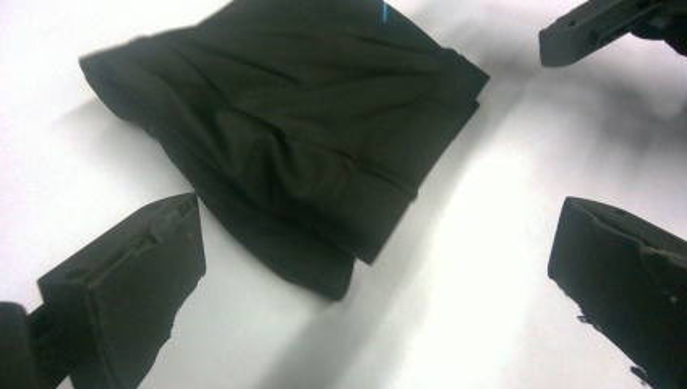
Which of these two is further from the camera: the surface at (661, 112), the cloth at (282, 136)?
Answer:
The surface at (661, 112)
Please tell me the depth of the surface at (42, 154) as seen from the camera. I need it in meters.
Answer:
0.174 meters
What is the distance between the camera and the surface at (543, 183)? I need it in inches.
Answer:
9.0 inches
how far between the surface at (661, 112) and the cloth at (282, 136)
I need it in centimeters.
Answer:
32.9 centimeters
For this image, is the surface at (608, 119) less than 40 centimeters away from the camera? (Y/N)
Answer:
Y
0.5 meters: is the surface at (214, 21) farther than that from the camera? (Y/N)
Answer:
N
